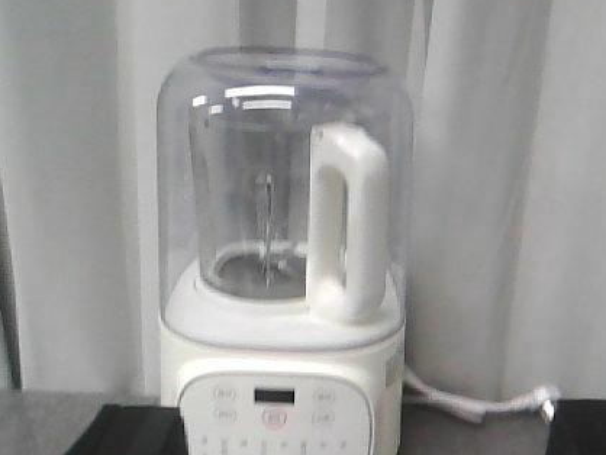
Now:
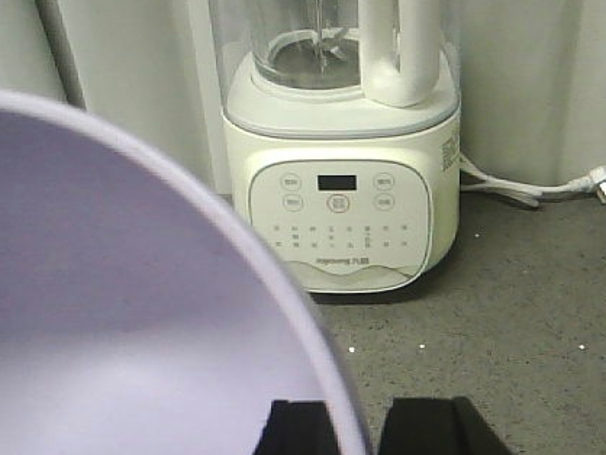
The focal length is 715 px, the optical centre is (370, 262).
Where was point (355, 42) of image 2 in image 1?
[303, 259]
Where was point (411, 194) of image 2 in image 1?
[351, 411]
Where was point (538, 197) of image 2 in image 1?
[482, 414]
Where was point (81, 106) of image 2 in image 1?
[18, 299]
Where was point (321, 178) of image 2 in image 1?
[257, 391]
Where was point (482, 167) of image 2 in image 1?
[425, 378]
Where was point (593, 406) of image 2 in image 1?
out of view
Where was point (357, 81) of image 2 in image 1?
[302, 296]
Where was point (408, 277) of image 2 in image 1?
out of view
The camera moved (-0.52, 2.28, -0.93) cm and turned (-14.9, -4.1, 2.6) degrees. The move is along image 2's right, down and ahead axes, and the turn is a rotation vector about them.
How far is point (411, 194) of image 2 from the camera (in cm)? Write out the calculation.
Same point in image 1: (351, 411)
Lens distortion: small
Corrected for the turn = (351, 411) rotated by (14.9, 4.1, -2.6) degrees = (405, 222)
Shift in y = 222 - 194 = 28 px
Pixels from centre = 222 - 262 = -40 px
Depth = (focal length · move down - pixels from centre · move ahead) / shift = (715 · 2.28 - (-40) · (-0.93)) / 28 = (1630.2 - 37.2) / 28 = 1593 / 28 = 56.9 cm
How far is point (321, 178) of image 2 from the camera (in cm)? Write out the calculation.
Same point in image 1: (257, 391)
Lens distortion: small
Corrected for the turn = (257, 391) rotated by (14.9, 4.1, -2.6) degrees = (312, 207)
Shift in y = 207 - 178 = 29 px
Pixels from centre = 207 - 262 = -55 px
Depth = (focal length · move down - pixels from centre · move ahead) / shift = (715 · 2.28 - (-55) · (-0.93)) / 29 = (1630.2 - 51.15) / 29 = 1579.05 / 29 = 54.4 cm
